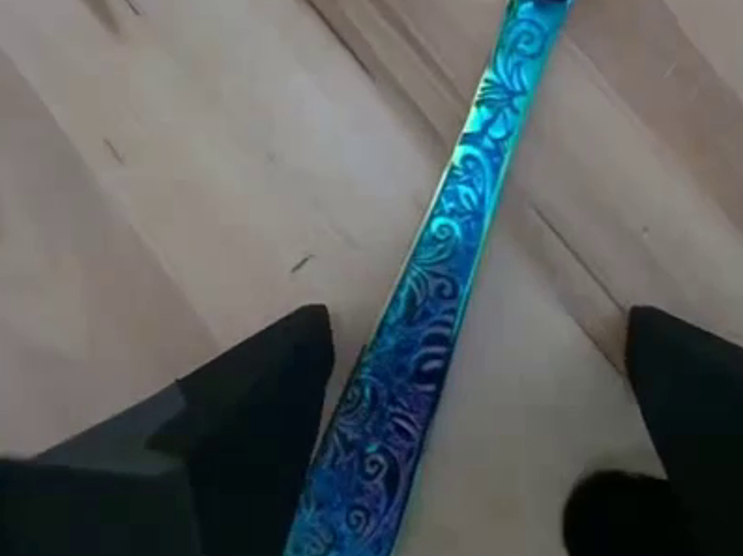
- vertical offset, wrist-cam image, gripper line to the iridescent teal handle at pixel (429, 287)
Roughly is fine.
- Shift 0.01 m up to line up.
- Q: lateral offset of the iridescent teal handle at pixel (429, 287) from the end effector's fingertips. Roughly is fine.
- Around 0.01 m left.
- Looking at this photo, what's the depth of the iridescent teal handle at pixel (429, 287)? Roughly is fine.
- Close to 0.10 m.
